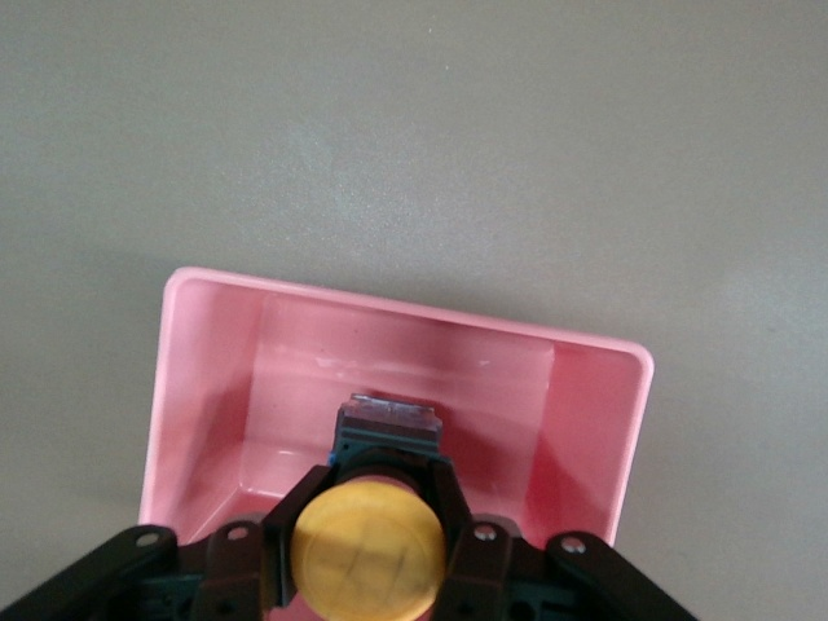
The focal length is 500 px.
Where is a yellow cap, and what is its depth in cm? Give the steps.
Position in the image: (366, 544)
Edge pixels: (291, 551), (444, 551)
Size in pixels = 444 - 291 = 153 px
True size ~ 3.7 cm
Distance from the camera = focal length * true size / size in pixels = 500 * 3.7 / 153 = 12.1 cm
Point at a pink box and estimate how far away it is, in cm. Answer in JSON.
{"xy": [538, 404], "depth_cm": 21.7}
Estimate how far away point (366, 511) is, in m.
0.119
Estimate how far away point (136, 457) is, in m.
0.219
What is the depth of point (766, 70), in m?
0.206
